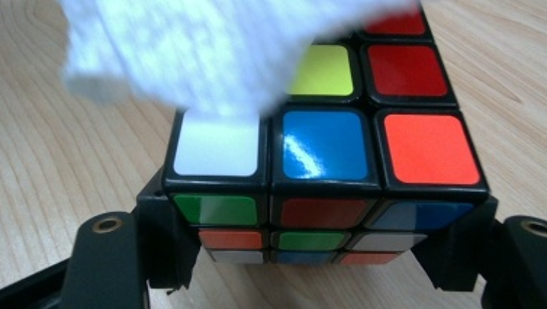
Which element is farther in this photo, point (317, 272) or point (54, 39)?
point (54, 39)

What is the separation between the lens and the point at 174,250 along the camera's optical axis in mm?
65

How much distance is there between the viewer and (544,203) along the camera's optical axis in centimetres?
13.8

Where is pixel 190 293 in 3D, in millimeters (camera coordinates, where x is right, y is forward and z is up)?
(-30, 113, -50)

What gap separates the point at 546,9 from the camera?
0.707ft

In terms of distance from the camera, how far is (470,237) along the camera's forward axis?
61 mm

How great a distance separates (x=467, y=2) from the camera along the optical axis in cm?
21.7

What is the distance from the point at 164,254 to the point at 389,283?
0.290 feet

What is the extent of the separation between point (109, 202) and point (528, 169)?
0.617ft

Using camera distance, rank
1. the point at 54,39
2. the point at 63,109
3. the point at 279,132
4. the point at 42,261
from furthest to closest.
1. the point at 54,39
2. the point at 63,109
3. the point at 42,261
4. the point at 279,132

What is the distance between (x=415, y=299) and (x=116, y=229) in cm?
10.5

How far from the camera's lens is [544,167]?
148mm

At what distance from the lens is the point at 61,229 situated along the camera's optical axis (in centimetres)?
12.3

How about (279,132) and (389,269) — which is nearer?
(279,132)

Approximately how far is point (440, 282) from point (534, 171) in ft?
0.389

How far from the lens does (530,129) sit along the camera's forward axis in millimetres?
159

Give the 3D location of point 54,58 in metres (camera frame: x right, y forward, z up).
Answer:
(-0.123, 0.173, 0.054)

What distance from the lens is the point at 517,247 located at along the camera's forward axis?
0.056 m

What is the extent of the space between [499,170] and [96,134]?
0.620 ft

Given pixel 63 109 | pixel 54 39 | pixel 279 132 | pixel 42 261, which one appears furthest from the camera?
pixel 54 39

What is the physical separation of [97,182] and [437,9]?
229 millimetres

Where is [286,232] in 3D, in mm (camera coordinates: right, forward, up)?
(3, 65, -16)

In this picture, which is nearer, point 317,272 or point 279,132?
point 279,132
